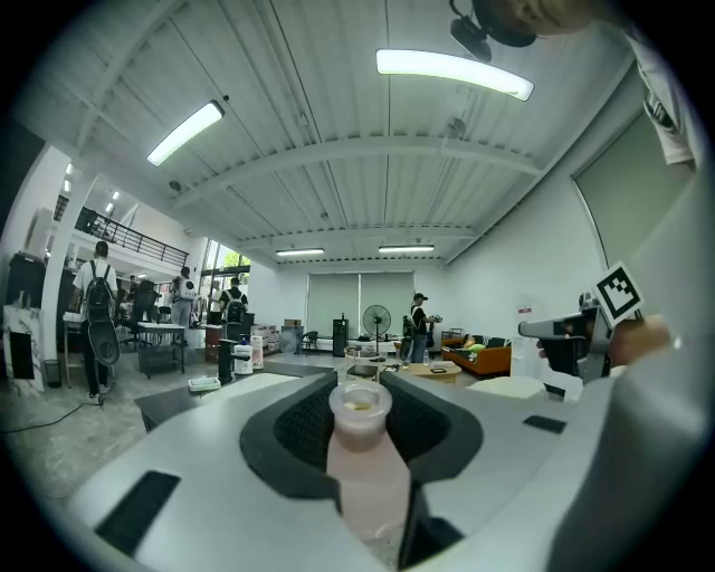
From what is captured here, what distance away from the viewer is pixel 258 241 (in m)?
3.845

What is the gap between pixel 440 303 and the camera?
4920 millimetres

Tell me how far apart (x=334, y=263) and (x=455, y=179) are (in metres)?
4.184

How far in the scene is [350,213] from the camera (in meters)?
3.024

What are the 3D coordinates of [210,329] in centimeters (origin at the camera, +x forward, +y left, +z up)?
(301.1, 327.5, -93.0)

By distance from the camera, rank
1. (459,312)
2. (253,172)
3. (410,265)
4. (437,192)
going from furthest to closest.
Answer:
(410,265)
(459,312)
(437,192)
(253,172)

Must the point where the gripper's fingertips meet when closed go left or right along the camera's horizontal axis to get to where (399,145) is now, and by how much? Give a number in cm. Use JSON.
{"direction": "right", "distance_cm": 44.1}

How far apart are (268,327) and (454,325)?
5.918 meters

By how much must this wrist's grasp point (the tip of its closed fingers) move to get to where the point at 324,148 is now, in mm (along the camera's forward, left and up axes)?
(1455, 379, 1627)

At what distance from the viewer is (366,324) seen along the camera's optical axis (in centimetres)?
468.3

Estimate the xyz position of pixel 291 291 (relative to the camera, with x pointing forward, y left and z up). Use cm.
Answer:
(548.7, 224.8, -12.3)

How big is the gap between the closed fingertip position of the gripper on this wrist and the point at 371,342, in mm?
5326

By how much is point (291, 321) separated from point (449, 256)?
5396 mm

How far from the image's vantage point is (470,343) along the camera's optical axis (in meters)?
3.450

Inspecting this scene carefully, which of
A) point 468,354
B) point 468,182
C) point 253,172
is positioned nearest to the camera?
point 253,172

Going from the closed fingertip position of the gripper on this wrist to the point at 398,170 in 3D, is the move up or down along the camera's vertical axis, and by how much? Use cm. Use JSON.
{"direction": "up", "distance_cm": 163.7}

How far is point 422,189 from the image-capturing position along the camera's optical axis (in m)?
2.288

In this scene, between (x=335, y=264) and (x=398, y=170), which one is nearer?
(x=398, y=170)

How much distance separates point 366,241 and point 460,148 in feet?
9.839

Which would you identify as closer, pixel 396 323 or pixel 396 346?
pixel 396 346

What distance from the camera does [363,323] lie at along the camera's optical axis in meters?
4.707

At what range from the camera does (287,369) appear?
0.935 metres

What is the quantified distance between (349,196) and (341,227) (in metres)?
1.028

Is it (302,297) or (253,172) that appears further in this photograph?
(302,297)

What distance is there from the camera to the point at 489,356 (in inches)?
97.32

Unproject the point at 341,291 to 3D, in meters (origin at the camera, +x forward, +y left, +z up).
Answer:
(5.620, 0.543, -0.122)

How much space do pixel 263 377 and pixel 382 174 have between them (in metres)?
2.560
